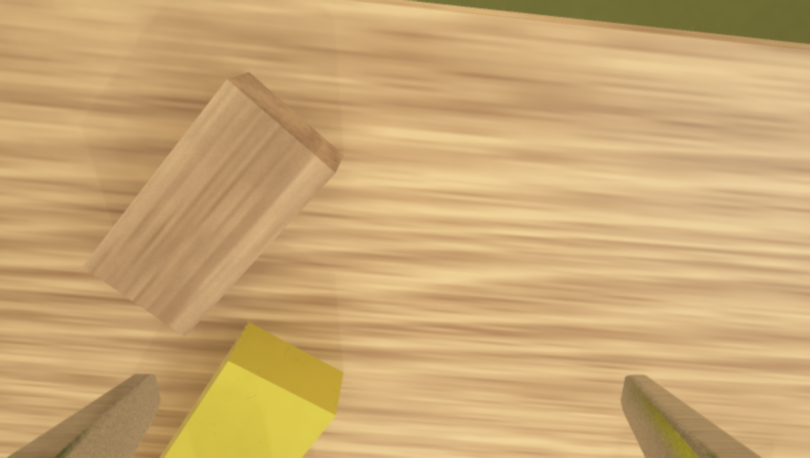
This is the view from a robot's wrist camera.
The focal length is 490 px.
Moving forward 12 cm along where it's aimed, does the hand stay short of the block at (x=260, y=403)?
no
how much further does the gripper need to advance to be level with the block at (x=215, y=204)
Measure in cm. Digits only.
9.0
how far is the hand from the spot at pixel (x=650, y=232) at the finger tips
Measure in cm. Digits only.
15.1
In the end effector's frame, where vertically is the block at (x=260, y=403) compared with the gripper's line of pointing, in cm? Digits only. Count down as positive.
8.0
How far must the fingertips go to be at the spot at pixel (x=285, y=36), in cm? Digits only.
13.0
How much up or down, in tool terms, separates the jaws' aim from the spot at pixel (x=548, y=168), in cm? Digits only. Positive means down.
-0.9
